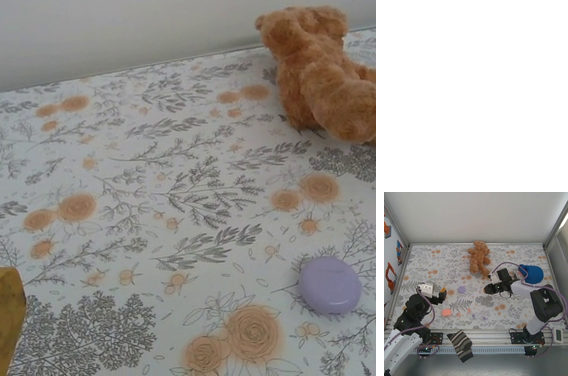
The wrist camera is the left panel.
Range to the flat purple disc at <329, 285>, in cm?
31.0 centimetres

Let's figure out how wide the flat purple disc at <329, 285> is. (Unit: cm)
5.0 centimetres

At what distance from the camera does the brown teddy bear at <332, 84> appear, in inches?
15.4 inches

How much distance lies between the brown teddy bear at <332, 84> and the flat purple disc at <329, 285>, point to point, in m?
0.196 metres

